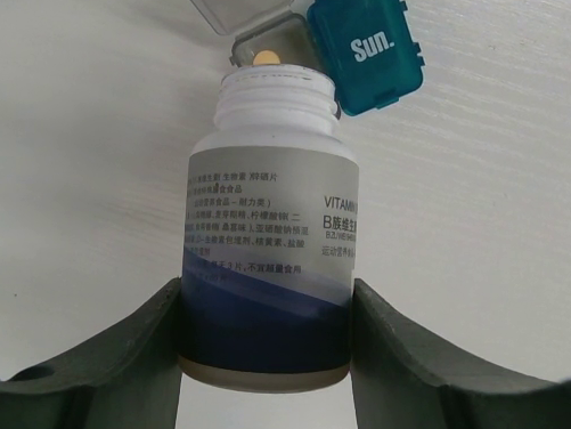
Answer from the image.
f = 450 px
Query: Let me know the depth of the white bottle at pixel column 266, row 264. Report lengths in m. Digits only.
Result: 0.11
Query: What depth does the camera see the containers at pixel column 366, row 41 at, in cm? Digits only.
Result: 15
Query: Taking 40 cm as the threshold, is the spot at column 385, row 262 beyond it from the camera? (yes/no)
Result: no
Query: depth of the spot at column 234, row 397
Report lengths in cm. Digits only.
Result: 24
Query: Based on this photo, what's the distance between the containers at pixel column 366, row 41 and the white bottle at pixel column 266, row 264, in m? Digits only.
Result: 0.08
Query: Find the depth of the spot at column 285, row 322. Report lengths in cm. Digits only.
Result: 11
